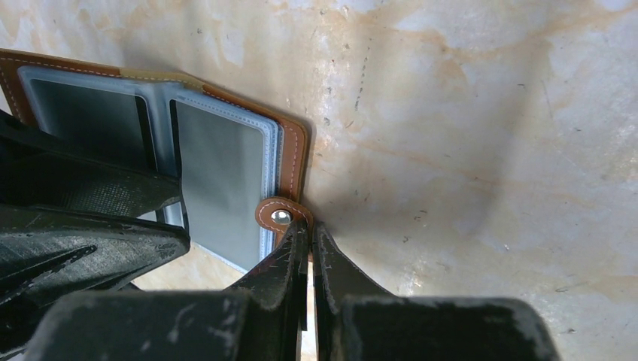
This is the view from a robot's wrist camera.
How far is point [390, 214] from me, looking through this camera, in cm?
12.8 centimetres
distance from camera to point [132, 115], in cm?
14.8 centimetres
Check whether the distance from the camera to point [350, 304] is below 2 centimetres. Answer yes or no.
no
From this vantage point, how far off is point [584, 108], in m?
0.082 metres
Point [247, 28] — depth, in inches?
5.0 inches
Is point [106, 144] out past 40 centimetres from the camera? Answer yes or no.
no
